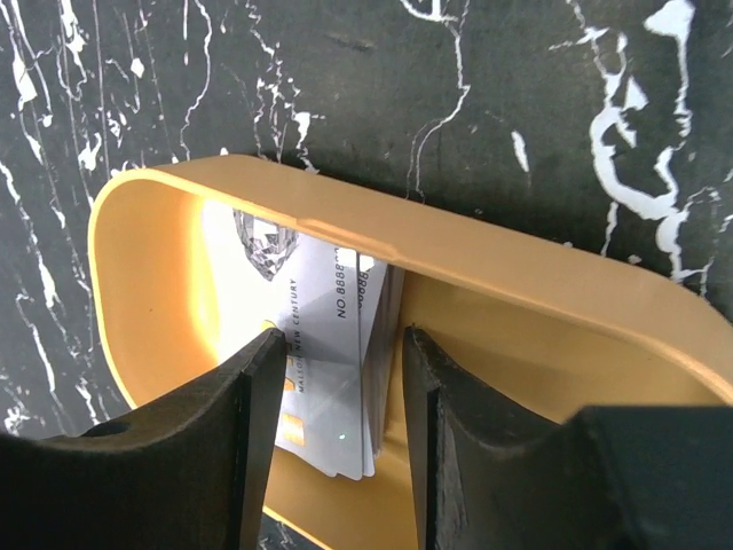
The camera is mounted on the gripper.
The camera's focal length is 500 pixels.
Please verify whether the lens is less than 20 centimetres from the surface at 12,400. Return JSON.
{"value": false}
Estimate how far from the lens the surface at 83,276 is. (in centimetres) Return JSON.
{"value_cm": 25.2}
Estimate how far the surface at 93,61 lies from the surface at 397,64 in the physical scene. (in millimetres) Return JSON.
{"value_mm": 133}
